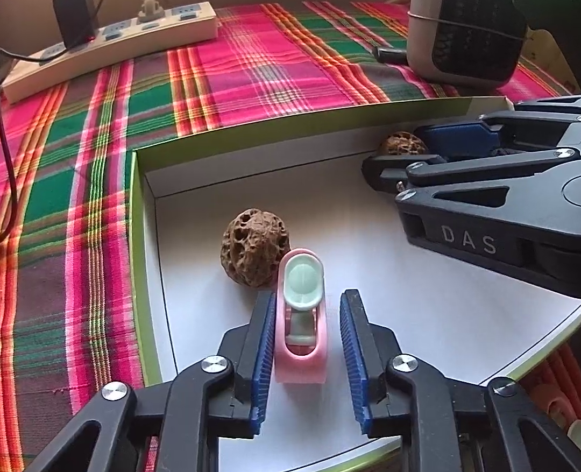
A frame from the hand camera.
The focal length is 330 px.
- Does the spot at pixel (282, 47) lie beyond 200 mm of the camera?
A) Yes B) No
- A) Yes
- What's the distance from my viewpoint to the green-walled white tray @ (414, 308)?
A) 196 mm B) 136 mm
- B) 136 mm
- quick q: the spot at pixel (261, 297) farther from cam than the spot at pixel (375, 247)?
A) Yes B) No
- B) No
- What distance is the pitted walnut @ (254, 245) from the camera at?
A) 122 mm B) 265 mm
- A) 122 mm
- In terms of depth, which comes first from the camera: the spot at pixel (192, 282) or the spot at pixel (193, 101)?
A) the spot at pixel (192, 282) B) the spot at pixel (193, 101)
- A) the spot at pixel (192, 282)
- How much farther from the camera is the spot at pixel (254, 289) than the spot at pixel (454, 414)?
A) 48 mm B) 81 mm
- B) 81 mm
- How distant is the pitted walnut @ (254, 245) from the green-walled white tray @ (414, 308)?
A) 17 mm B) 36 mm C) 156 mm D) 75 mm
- D) 75 mm
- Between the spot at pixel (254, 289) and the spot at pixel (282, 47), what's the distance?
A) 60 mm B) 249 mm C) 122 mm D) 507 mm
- B) 249 mm
